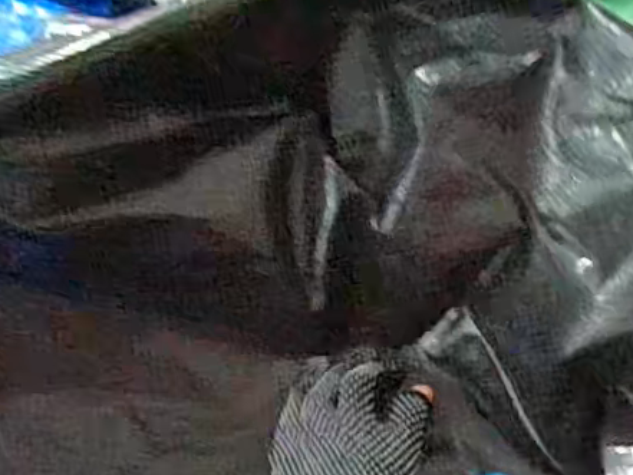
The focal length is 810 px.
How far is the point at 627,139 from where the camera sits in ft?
1.274

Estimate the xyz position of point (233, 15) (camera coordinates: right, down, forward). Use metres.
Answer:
(-0.047, -0.124, 0.464)

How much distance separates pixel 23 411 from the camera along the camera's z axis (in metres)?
0.446

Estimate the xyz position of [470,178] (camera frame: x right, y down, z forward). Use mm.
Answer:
(80, -30, 426)

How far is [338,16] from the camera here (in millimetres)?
457

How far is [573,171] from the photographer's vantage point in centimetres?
40.7

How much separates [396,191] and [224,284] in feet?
0.366

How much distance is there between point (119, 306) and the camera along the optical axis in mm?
454

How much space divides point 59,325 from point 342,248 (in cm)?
16.4

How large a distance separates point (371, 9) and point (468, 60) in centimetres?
6.4

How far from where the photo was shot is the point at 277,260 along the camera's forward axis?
45.9cm

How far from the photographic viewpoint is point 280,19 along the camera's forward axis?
1.513ft

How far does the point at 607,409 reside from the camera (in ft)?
1.282

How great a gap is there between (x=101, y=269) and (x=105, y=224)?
0.025 m

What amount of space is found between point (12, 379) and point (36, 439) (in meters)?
0.036

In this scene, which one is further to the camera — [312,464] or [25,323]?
[25,323]

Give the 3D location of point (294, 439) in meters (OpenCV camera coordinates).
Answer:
(-0.011, 0.106, 0.414)

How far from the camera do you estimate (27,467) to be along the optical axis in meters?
0.440

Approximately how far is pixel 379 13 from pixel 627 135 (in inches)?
5.87

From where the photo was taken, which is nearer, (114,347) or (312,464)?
(312,464)
